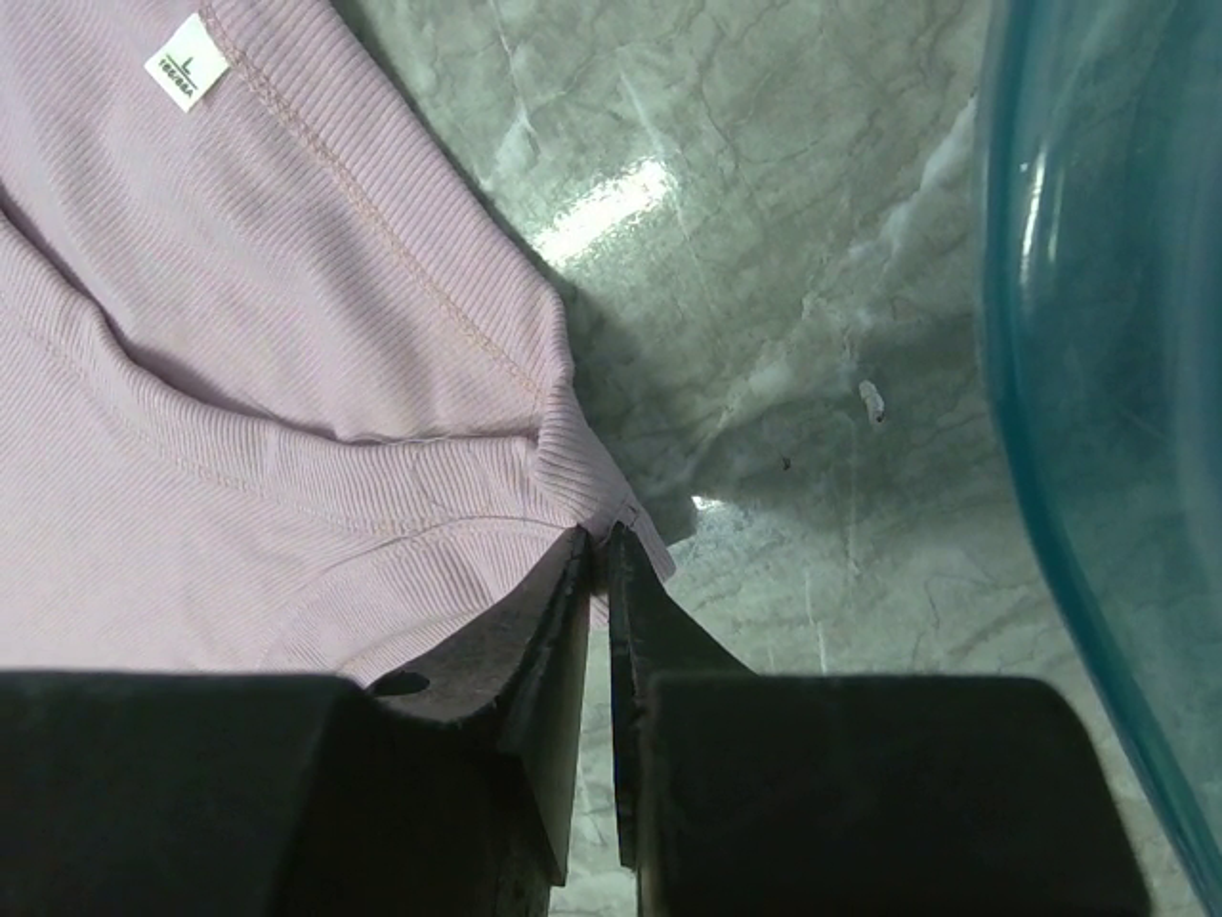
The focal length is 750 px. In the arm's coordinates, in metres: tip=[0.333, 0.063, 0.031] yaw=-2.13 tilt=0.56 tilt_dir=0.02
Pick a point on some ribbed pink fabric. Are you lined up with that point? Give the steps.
Ribbed pink fabric: pixel (298, 440)
Spot straight below the gripper: (614, 529)
Error right in the image ≈ -0.085 m
Error up in the image ≈ 0.006 m
Image right, in the arm's axes = (cos(yaw), sin(yaw)) = (cos(-2.13), sin(-2.13)) = (-0.531, -0.848)
Image up, in the arm's axes = (-sin(yaw), cos(yaw)) = (0.848, -0.531)
Move = error right × image right + error up × image up = -0.085 × (-0.531, -0.848) + 0.006 × (0.848, -0.531) = (0.050, 0.069) m
Target = tip + move = (0.333, 0.063) + (0.050, 0.069) = (0.383, 0.132) m
Distance to move = √(0.050² + 0.069²) = 0.085 m
Lined up (within 0.02 m)? 0.085 ≥ 0.02, so no
